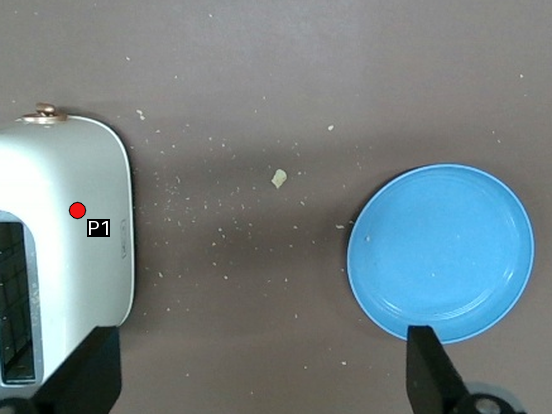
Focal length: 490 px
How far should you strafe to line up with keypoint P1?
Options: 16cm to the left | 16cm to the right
16cm to the left
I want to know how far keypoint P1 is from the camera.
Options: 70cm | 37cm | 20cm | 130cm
37cm
